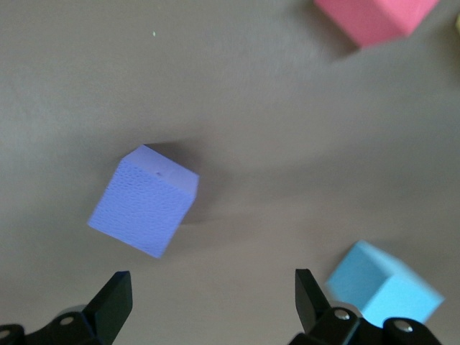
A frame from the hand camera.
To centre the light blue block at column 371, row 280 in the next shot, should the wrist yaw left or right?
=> right
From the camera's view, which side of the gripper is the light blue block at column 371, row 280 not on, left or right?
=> left
